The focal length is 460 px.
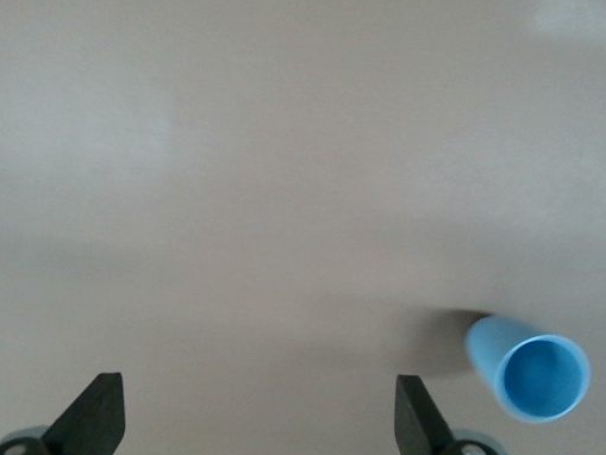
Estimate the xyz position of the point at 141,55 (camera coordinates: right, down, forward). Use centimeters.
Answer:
(-16.5, -17.5, 46.1)

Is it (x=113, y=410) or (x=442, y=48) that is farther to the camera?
(x=442, y=48)

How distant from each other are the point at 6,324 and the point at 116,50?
0.31 meters

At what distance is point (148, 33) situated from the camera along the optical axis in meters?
0.46

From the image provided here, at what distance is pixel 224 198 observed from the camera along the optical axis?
47.7cm

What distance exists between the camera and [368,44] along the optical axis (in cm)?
46.7

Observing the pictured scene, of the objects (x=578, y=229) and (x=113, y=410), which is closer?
(x=113, y=410)

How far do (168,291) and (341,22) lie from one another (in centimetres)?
32.9

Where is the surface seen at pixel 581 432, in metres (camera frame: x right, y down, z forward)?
(0.305, 0.225, 0.511)

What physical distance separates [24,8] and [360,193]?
38.9 cm

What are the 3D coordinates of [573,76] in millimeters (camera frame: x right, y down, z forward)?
(275, -153, 475)

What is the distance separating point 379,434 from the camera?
0.51m

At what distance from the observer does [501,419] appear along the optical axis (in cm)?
50.7

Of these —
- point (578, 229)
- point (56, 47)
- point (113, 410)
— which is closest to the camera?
point (113, 410)

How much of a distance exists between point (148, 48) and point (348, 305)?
0.34 metres

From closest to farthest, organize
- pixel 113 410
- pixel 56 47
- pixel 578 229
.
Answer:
1. pixel 113 410
2. pixel 56 47
3. pixel 578 229

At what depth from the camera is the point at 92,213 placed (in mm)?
474

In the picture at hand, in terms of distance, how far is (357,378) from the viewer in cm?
49.8

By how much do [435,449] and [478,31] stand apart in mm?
459

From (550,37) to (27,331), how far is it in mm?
626

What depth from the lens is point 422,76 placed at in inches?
18.56

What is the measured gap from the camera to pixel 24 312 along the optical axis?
0.48m
